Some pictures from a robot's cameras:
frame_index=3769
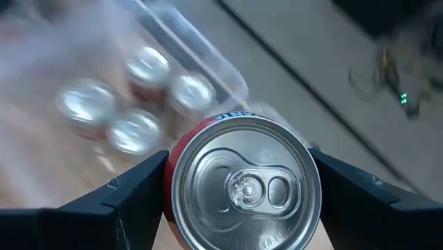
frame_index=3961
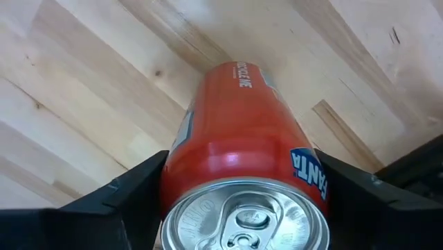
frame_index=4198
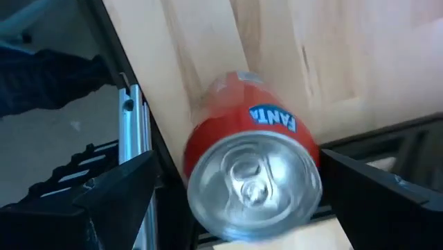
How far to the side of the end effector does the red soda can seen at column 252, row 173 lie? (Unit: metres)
right: 0.003 m
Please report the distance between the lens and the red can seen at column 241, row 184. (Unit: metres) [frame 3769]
0.086 m
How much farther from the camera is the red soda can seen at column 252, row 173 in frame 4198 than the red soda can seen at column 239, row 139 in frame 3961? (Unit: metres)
0.021 m
